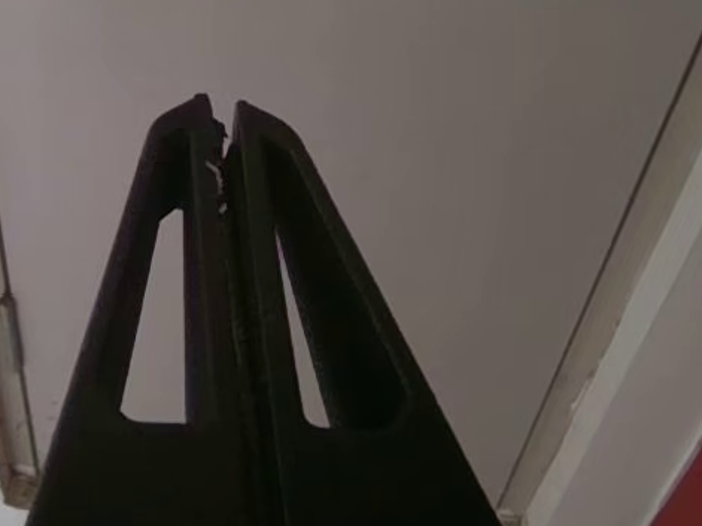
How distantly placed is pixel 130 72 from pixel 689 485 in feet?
2.060

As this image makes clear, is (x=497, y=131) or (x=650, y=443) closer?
(x=497, y=131)

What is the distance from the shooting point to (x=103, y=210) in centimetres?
77.7

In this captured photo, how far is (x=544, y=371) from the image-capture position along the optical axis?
94.8 centimetres

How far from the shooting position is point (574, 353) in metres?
0.929

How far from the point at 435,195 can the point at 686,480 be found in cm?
38.6

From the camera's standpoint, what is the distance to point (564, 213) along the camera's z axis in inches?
31.73

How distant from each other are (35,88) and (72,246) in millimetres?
169

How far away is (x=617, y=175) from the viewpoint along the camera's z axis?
0.778 m

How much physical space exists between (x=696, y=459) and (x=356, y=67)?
1.640ft

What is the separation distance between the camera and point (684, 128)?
748 mm

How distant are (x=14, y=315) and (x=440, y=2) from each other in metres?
0.484

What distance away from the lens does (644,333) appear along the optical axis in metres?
0.861

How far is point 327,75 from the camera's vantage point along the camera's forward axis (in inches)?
27.40

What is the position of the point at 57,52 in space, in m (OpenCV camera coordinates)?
(-0.211, -0.152, 0.669)

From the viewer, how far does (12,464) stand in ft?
3.403

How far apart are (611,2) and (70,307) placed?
511 mm

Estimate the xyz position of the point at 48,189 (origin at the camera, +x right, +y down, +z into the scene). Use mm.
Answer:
(-247, -59, 765)

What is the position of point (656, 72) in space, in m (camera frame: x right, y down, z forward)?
(0.202, -0.133, 0.712)
